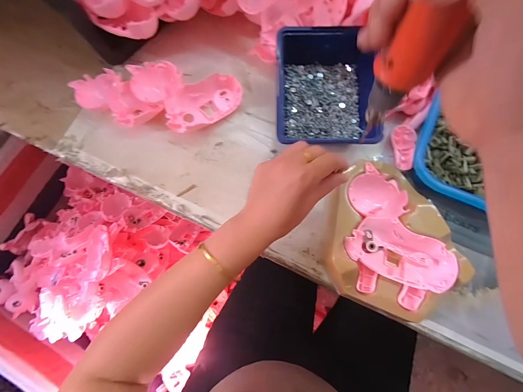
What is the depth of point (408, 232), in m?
0.280
